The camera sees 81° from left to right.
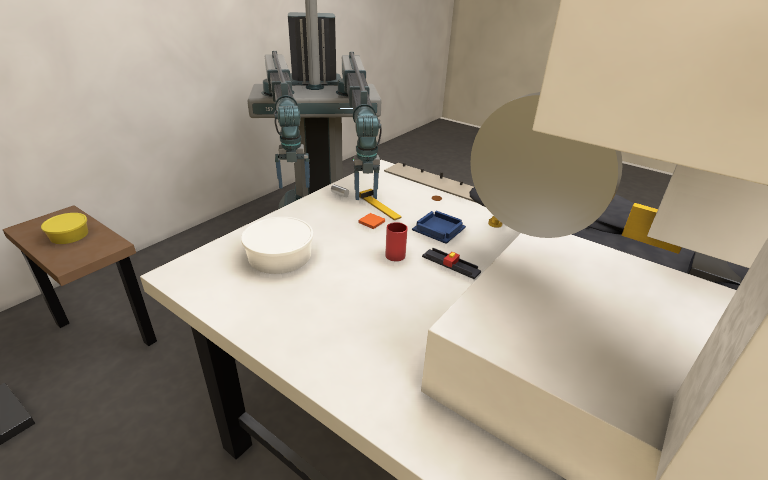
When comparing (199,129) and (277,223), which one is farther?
(199,129)

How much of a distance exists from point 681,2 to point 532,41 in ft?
13.364

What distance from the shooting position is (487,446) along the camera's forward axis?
2.483 ft

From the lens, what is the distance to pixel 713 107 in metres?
0.356

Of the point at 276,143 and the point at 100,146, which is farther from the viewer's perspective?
the point at 276,143

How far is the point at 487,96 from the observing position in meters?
4.398

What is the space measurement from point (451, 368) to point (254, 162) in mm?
2496

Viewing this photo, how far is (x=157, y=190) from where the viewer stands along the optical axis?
2467 millimetres

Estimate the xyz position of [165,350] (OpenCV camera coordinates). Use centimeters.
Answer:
(-92.5, 46.8, 189.4)

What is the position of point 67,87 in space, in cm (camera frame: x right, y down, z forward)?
(-138.7, -66.8, 196.0)

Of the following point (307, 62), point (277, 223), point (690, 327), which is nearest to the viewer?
point (690, 327)

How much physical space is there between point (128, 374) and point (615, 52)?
6.497 ft

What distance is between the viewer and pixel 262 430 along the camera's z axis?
4.436 feet

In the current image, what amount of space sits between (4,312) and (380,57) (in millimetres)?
2944

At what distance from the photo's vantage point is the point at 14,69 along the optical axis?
1.794 meters

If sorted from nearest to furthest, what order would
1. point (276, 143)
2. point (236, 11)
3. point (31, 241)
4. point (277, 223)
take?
point (277, 223)
point (31, 241)
point (236, 11)
point (276, 143)

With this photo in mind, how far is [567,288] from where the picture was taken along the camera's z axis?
871 millimetres

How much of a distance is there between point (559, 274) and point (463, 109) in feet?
13.087

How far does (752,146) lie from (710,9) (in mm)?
110

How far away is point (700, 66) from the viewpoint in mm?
350

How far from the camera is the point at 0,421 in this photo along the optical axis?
1.544 metres

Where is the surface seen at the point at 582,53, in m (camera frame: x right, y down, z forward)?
(0.176, -0.165, 0.396)

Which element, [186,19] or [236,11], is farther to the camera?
[236,11]
